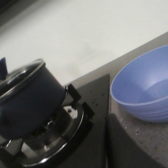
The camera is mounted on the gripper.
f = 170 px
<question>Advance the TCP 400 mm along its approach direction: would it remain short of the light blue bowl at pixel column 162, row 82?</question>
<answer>No.</answer>
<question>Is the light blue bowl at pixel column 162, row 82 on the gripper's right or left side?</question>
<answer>Right.</answer>
